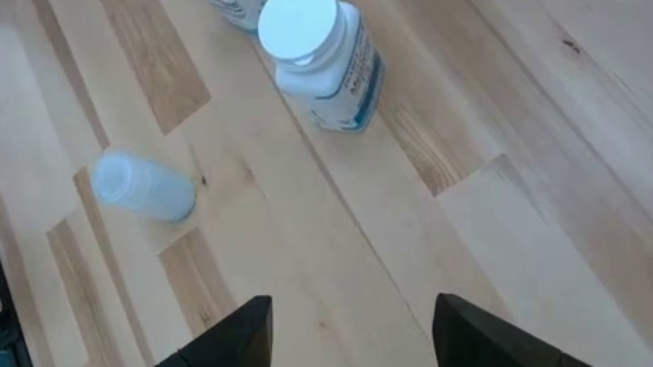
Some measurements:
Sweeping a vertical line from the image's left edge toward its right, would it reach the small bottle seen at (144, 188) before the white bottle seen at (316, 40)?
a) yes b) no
a)
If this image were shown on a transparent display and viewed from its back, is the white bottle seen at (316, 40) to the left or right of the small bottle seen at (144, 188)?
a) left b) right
a)
